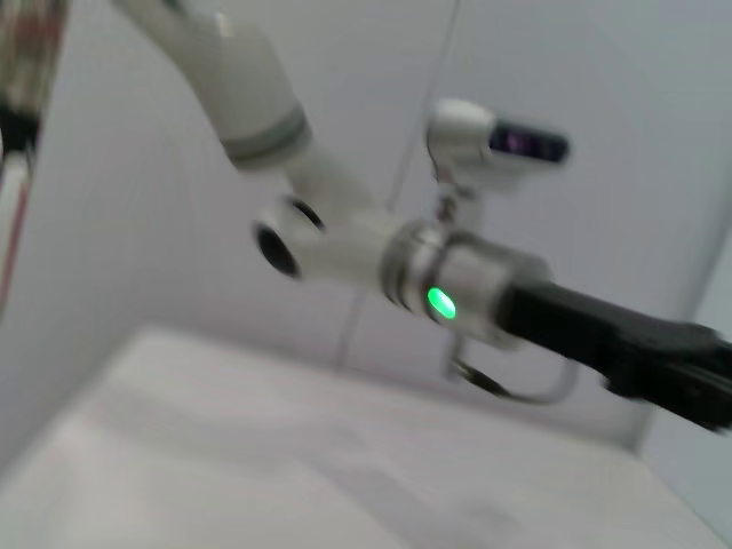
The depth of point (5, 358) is 76.5 centimeters.
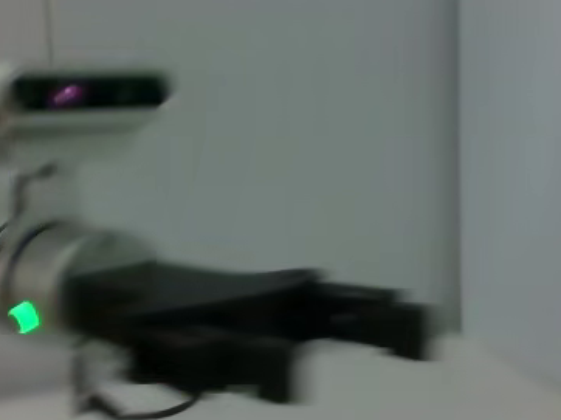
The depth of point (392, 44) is 85.3 centimeters.
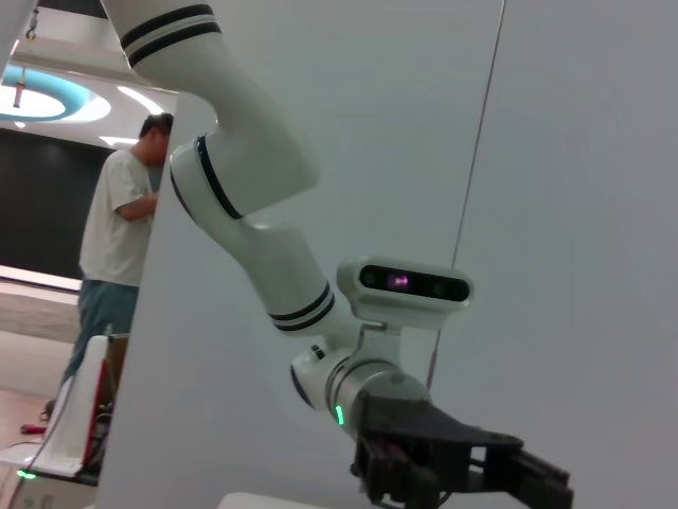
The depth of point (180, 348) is 77.3 centimeters.
